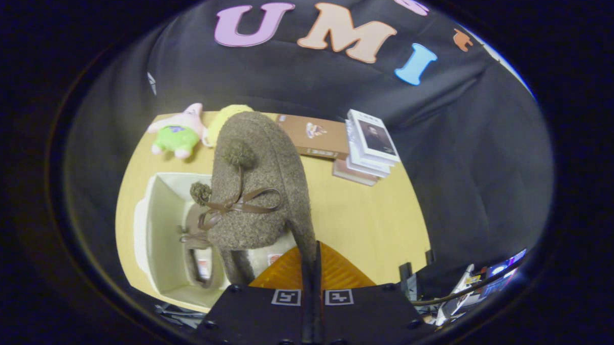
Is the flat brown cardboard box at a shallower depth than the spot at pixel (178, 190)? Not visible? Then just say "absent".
no

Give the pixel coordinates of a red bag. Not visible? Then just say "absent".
absent

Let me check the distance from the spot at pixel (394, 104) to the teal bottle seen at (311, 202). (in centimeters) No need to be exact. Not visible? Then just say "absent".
absent

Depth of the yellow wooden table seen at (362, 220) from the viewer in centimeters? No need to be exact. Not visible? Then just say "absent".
48 cm

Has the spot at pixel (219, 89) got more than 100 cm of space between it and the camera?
no

